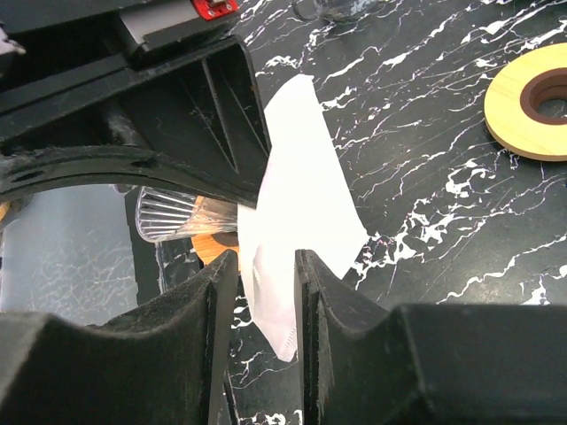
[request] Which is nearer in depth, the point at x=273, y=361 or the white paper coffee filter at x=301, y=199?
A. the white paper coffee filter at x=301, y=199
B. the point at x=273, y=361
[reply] A. the white paper coffee filter at x=301, y=199
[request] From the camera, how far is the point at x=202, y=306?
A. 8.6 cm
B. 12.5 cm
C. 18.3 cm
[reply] A. 8.6 cm
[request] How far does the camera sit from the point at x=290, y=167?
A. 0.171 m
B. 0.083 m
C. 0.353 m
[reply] A. 0.171 m
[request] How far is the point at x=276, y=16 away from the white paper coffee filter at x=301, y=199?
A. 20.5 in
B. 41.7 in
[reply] A. 20.5 in
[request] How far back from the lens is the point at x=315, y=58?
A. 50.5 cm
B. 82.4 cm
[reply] A. 50.5 cm
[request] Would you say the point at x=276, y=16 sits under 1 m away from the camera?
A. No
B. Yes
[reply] B. Yes
